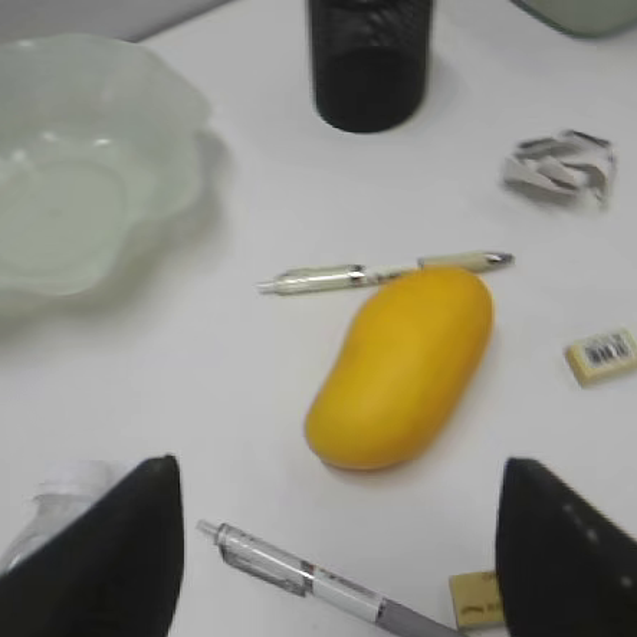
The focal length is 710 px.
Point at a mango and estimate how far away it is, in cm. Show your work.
Location: (403, 367)
Edges: (353, 469), (454, 267)
Size in pixels = √((454 − 353)² + (469 − 267)²) = 226 px
Real size ≈ 11.1 cm
Distance = focal length × real size ÷ size in pixels = 710 × 11.1 ÷ 226 = 34.9 cm
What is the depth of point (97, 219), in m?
0.447
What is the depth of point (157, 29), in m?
0.549
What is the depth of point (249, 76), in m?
0.515
